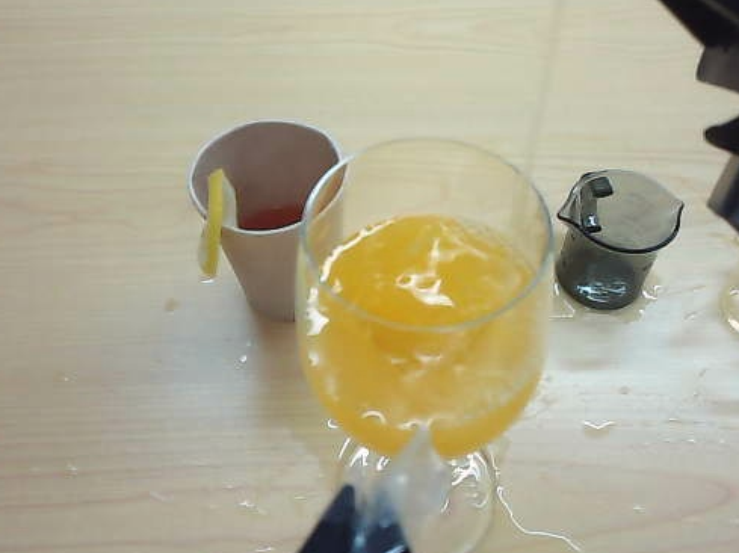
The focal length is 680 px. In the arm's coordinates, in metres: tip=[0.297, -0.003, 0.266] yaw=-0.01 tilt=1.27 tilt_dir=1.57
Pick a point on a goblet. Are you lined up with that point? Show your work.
Goblet: pixel (423, 313)
Where the gripper would land, going straight down: below the image
Error right in the image ≈ 0.005 m
Error up in the image ≈ 0.082 m
Image right, in the arm's axes = (cos(yaw), sin(yaw)) = (cos(-0.01), sin(-0.01)) = (1.000, -0.010)
Image up, in the arm's axes = (-sin(yaw), cos(yaw)) = (0.010, 1.000)
Move = error right * image right + error up * image up = 0.005 * (1.000, -0.010) + 0.082 * (0.010, 1.000) = (0.006, 0.082) m
Goal = tip + move = (0.297, -0.003) + (0.006, 0.082) = (0.303, 0.079) m
Distance to move = sqrt(0.006^2 + 0.082^2) = 0.082 m
Lined up (within 0.02 m)? 0.082 >= 0.02, so no
